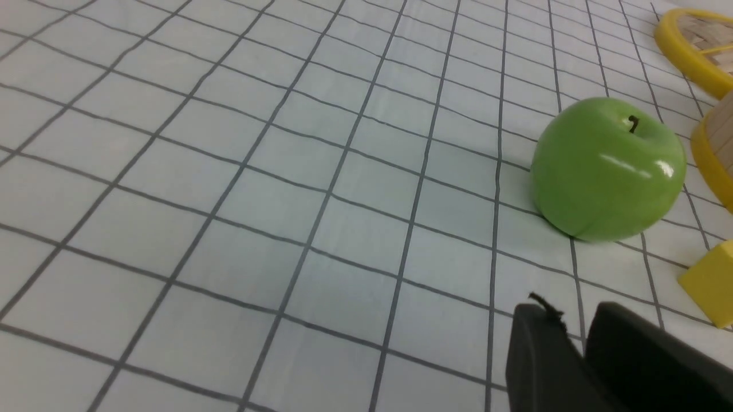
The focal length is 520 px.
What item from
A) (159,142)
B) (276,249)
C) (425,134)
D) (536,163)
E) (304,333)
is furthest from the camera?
(425,134)

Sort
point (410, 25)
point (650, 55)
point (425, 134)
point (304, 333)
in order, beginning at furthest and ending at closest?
point (650, 55)
point (410, 25)
point (425, 134)
point (304, 333)

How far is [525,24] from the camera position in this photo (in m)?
0.491

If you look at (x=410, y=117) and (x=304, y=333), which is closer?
(x=304, y=333)

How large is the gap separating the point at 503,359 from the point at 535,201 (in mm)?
106

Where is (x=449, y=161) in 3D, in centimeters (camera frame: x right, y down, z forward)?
(5.0, -3.2, 32.1)

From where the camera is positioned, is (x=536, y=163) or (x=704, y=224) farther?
(x=704, y=224)

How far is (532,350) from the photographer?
0.316 feet

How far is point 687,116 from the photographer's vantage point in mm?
449

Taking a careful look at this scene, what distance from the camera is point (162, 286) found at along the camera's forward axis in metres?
0.215

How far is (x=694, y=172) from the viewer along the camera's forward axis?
1.288ft

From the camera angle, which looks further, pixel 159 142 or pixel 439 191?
pixel 439 191

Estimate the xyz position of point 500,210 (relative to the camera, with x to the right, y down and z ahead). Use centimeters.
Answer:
(7.6, -0.1, 30.3)

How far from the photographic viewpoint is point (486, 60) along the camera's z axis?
16.60 inches

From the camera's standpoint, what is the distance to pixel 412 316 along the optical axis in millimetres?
238

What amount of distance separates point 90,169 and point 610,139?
25.4 centimetres

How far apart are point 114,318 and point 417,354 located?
123mm

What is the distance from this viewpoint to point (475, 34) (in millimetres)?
449

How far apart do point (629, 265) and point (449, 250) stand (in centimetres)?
11.2

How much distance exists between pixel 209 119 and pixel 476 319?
0.587ft

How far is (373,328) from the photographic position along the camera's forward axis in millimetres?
228

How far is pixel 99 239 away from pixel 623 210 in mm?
249

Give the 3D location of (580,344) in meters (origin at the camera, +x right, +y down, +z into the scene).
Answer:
(0.046, 0.029, 0.113)
